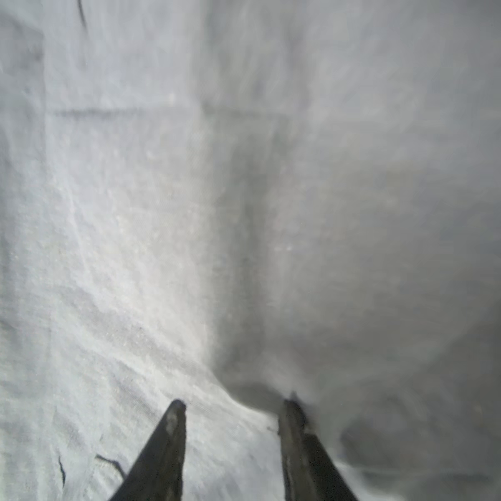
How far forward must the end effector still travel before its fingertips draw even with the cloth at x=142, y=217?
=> 3.2 cm
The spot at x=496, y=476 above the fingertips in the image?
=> no
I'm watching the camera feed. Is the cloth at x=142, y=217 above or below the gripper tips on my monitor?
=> above
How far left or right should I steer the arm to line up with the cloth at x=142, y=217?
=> left by 2.9 cm
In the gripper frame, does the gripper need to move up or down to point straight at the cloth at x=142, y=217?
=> up
